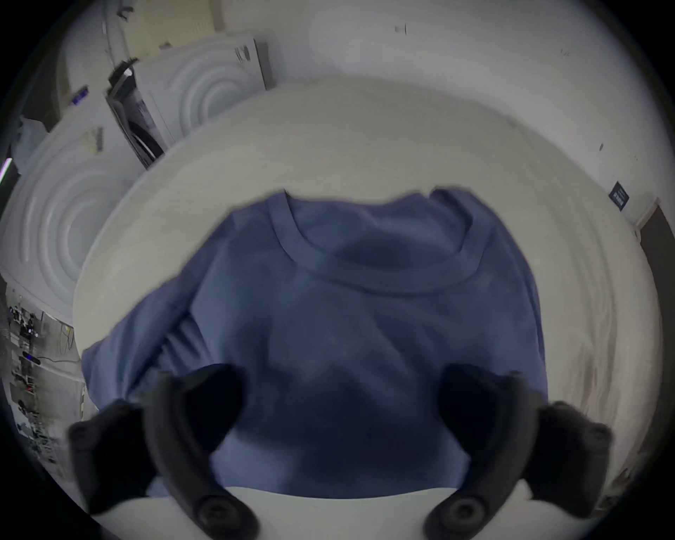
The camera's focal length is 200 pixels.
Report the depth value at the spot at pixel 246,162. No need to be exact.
23cm.
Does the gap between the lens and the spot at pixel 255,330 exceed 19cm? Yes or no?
No.
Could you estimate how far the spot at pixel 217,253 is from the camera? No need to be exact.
14cm.
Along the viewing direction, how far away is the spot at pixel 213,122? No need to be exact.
37cm.
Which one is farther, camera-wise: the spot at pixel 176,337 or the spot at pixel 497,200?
The spot at pixel 497,200.
